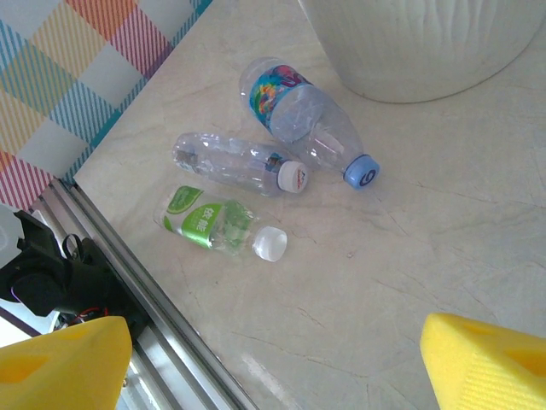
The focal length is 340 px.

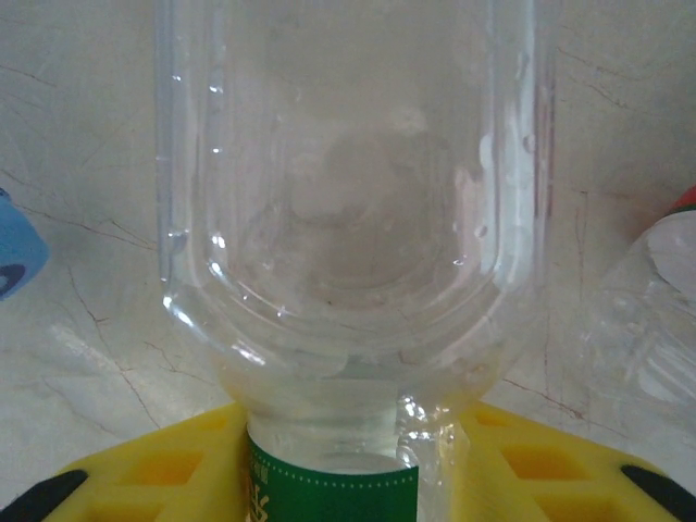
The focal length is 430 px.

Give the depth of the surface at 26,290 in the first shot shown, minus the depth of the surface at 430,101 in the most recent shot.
229mm
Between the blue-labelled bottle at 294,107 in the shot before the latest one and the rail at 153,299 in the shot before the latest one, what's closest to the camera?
the blue-labelled bottle
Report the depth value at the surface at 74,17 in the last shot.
108mm
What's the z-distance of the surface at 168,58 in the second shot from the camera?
108mm
